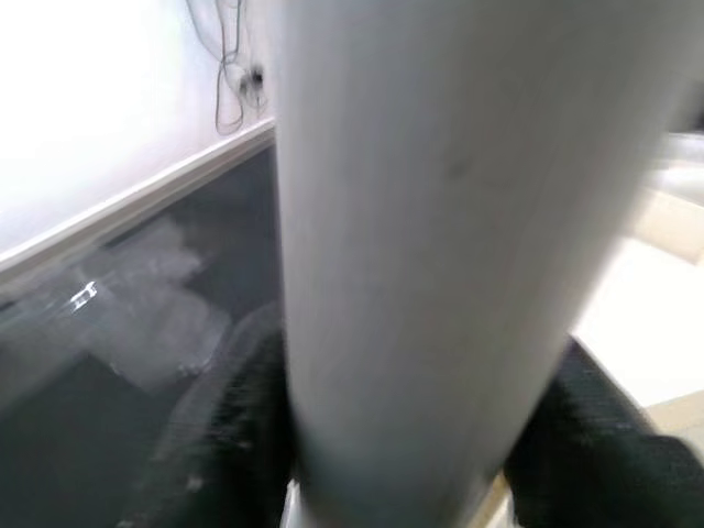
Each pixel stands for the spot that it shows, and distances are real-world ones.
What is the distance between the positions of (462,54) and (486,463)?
56 millimetres

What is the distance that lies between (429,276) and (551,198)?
16mm

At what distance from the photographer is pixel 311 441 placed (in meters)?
0.07

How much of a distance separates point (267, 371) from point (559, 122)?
51 mm

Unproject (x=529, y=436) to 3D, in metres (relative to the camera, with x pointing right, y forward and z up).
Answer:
(0.026, 0.065, -0.026)

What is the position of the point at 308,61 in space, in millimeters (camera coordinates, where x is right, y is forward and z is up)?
(-5, 48, 22)

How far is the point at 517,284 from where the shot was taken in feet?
0.18

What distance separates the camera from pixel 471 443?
0.203 feet

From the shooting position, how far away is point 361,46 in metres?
0.04

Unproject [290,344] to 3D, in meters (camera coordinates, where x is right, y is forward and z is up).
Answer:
(-0.008, 0.062, -0.012)

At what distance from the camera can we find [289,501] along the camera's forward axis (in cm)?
7.7

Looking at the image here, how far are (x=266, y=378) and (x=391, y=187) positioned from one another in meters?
0.04

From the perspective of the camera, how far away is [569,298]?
0.200ft

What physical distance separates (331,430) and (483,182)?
39 mm

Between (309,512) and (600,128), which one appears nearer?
(600,128)

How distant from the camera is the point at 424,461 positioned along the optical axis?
61 millimetres

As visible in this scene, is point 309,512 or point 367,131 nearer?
point 367,131

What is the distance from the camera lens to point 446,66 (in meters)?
0.05

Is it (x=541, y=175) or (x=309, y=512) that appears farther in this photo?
(x=309, y=512)

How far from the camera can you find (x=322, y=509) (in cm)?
7.1

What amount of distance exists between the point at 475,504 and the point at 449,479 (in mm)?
13
